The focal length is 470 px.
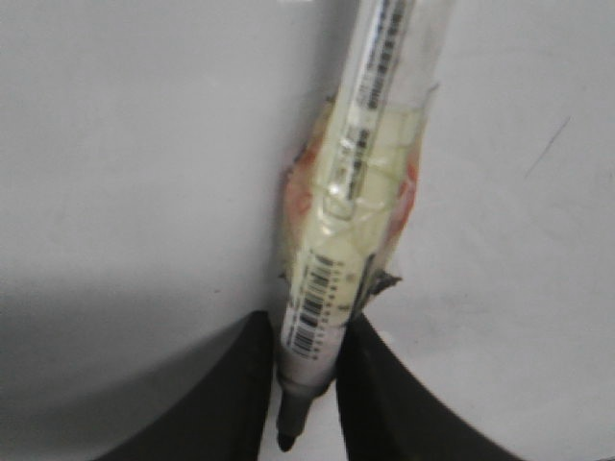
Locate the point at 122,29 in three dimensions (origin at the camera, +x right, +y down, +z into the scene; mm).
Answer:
(-35, -34, 91)

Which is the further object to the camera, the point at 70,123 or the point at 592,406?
the point at 592,406

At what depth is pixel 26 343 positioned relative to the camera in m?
0.113

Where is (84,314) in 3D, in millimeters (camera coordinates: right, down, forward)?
(-53, 24, 113)

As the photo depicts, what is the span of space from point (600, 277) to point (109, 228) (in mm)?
135

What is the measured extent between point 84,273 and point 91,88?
42mm

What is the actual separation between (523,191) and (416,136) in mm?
49

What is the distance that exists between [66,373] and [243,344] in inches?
2.00

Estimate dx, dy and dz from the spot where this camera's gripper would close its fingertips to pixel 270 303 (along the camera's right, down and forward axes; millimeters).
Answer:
(-9, -9, 5)

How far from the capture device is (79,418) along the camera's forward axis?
125 millimetres

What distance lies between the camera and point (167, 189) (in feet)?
0.343

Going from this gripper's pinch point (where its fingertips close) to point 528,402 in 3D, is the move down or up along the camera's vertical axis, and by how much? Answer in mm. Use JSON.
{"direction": "down", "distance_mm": 30}

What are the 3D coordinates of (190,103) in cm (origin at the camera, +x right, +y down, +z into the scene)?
(-2.4, -2.2, 9.8)

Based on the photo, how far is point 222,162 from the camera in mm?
104

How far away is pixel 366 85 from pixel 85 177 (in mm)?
61

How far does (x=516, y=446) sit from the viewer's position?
0.066 metres

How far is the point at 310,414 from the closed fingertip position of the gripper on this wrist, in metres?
0.034

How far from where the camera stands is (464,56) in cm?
10.5

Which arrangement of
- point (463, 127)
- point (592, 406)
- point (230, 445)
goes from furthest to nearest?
point (592, 406), point (463, 127), point (230, 445)

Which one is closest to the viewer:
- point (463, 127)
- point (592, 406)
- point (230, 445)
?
point (230, 445)

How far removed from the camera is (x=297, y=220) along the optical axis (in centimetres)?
9.9

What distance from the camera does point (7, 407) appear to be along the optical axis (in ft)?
0.391

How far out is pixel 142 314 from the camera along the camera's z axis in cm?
11.6

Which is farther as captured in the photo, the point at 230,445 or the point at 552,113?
the point at 552,113

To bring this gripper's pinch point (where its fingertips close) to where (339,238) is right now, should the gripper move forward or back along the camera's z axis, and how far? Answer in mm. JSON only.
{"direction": "back", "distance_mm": 24}

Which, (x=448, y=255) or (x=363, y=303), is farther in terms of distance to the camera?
(x=448, y=255)

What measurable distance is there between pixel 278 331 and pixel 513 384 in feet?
0.269
